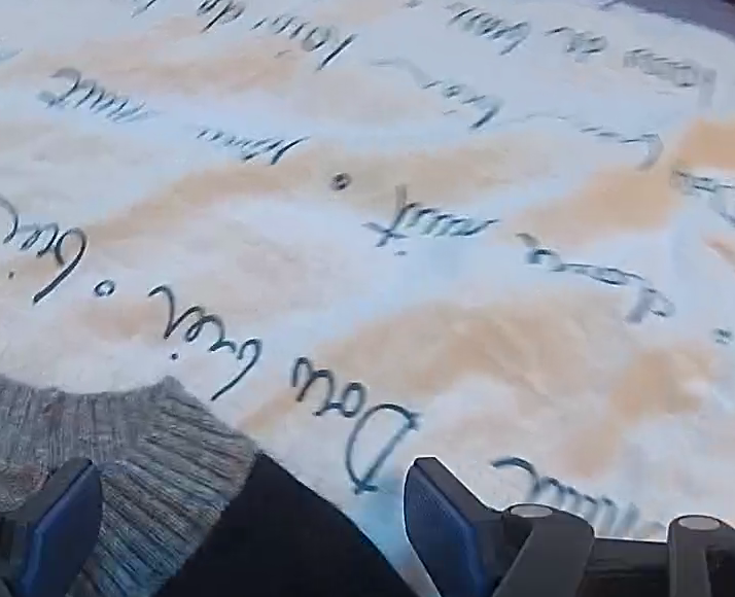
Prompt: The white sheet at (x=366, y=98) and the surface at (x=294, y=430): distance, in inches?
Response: 5

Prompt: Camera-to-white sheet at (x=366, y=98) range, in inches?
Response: 10

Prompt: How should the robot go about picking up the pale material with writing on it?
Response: Pinch it gently near an edge and lift slowly, so the material underneath isn't caught along with it.

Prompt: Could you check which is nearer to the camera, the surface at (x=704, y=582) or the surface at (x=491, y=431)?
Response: surface at (x=704, y=582)

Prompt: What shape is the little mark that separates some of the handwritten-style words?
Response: It is a small round ring, like a tiny circle.

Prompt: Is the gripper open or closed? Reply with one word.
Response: Open

